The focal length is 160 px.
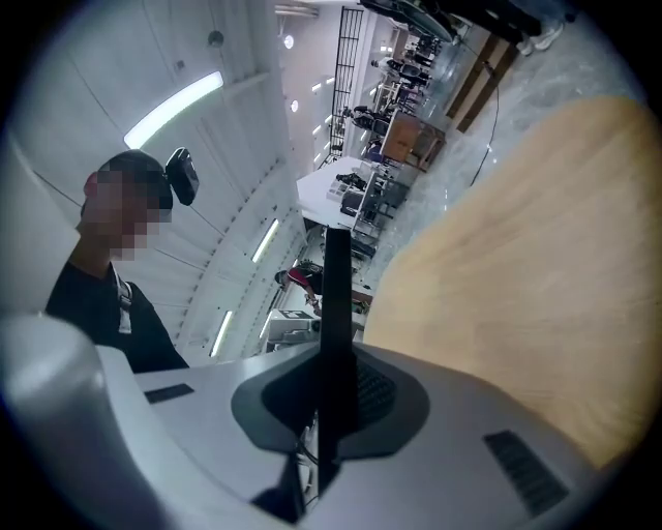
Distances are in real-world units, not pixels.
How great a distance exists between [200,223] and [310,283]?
1871 mm

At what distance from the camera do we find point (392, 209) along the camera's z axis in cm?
322.0

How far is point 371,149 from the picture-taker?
308.9 centimetres

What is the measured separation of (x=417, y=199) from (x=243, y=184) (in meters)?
2.872

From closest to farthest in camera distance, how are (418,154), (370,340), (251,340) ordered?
(370,340)
(418,154)
(251,340)

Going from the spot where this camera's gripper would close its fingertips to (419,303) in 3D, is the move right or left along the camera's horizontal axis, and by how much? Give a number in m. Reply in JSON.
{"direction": "right", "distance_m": 0.232}

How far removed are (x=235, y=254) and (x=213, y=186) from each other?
1.469 metres

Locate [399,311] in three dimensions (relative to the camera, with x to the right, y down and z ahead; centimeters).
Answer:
(21.0, 14.1, 48.1)

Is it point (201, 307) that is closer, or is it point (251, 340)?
point (201, 307)

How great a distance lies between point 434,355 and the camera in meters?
0.249

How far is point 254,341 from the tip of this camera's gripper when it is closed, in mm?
5593

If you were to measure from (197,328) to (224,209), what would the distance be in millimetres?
2286

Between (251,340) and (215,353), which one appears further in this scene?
(251,340)

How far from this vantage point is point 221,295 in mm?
2876

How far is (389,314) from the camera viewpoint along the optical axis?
0.550m

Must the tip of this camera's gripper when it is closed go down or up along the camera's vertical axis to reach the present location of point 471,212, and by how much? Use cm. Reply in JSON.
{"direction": "up", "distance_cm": 18.0}

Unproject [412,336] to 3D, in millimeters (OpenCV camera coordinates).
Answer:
(193, 174, 353)

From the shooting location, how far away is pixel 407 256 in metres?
0.599

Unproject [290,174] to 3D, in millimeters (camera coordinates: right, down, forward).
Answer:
(-1095, -2265, 3377)

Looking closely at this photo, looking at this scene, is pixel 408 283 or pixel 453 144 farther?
pixel 453 144

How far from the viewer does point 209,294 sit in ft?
8.111

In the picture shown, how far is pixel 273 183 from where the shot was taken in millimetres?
2976

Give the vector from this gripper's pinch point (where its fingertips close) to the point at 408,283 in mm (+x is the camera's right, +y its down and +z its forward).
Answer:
(254, -2, 396)

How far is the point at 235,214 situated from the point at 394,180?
9.955 feet

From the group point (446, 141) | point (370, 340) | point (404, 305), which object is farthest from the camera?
point (446, 141)

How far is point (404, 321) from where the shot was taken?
0.422 metres

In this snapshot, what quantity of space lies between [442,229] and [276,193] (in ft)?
12.841
